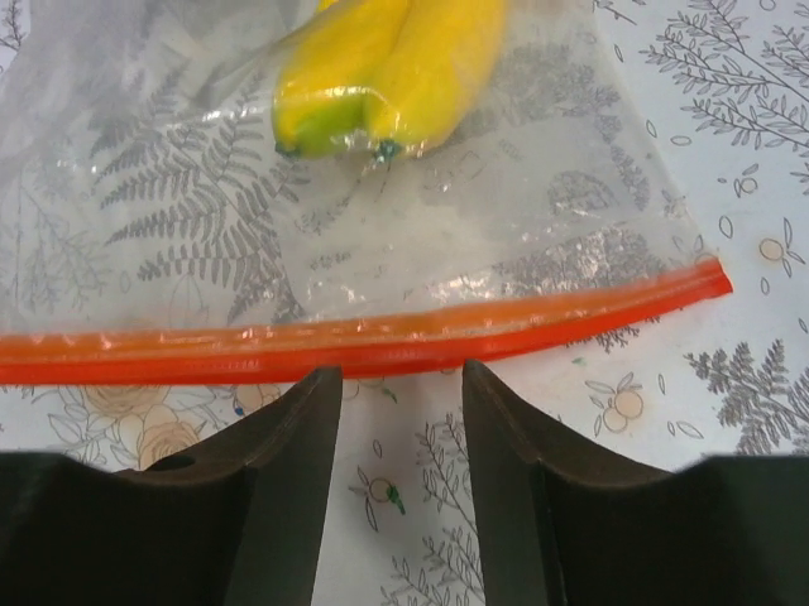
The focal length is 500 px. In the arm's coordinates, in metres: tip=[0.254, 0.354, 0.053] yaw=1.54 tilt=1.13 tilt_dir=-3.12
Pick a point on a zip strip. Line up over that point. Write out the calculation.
Zip strip: pixel (381, 347)
Going straight down, the gripper lands at: (411, 385)
Gap right in the picture ≈ -0.010 m
Gap up in the picture ≈ 0.012 m
Picture right, in the arm's axes = (cos(yaw), sin(yaw)) = (cos(1.54), sin(1.54)) = (0.031, 1.000)
Picture up, in the arm's axes = (-sin(yaw), cos(yaw)) = (-1.000, 0.031)
Move = gap right × picture right + gap up × picture up = -0.010 × (0.031, 1.000) + 0.012 × (-1.000, 0.031) = (-0.012, -0.010) m
Goal = tip + move = (0.254, 0.354) + (-0.012, -0.010) = (0.242, 0.344) m
Distance to move = √((-0.012)² + (-0.010)²) = 0.016 m
Already lined up (within 0.02 m)? 0.016 < 0.02, so yes
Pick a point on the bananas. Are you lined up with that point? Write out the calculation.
Bananas: pixel (386, 65)
Going straight down, the gripper lands at: (411, 385)
Gap right in the picture ≈ -0.004 m
Gap up in the picture ≈ 0.093 m
Picture right, in the arm's axes = (cos(yaw), sin(yaw)) = (cos(1.54), sin(1.54)) = (0.031, 1.000)
Picture up, in the arm's axes = (-sin(yaw), cos(yaw)) = (-1.000, 0.031)
Move = gap right × picture right + gap up × picture up = -0.004 × (0.031, 1.000) + 0.093 × (-1.000, 0.031) = (-0.093, -0.001) m
Goal = tip + move = (0.254, 0.354) + (-0.093, -0.001) = (0.161, 0.353) m
Distance to move = √((-0.093)² + (-0.001)²) = 0.093 m
Lined up (within 0.02 m)? 0.093 ≥ 0.02, so no
